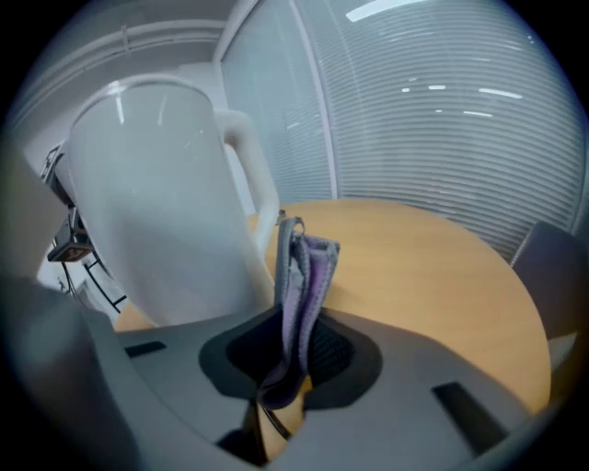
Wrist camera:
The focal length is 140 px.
(1) How far from the camera would you say the surface at [302, 114] is?
a) 62.2 centimetres b) 189.2 centimetres c) 108.4 centimetres
Solution: a) 62.2 centimetres
(2) How far from the camera would you say the surface at [367, 258] is?
a) 26.2 centimetres b) 44.1 centimetres
Solution: a) 26.2 centimetres
(3) How far from the camera would you say the surface at [298, 143] is?
a) 23.8 centimetres b) 13.4 centimetres c) 74.6 centimetres d) 42.1 centimetres
Solution: c) 74.6 centimetres
(4) How far from the camera would you say the surface at [386, 194] is?
a) 28.0 centimetres b) 53.1 centimetres c) 7.8 centimetres d) 14.8 centimetres
Solution: b) 53.1 centimetres
(5) How far from the camera would you say the surface at [383, 299] is?
a) 12.2 centimetres b) 17.3 centimetres
Solution: b) 17.3 centimetres
(6) How far from the camera would you say the surface at [359, 141] is?
a) 22.2 centimetres b) 50.4 centimetres c) 33.5 centimetres
Solution: b) 50.4 centimetres
(7) Next, the distance between the surface at [383, 299] and the surface at [375, 144].
a) 38.4 centimetres b) 58.0 centimetres
Solution: b) 58.0 centimetres
(8) Depth reading at the surface at [375, 144]?
a) 72.3 centimetres b) 46.3 centimetres
Solution: b) 46.3 centimetres
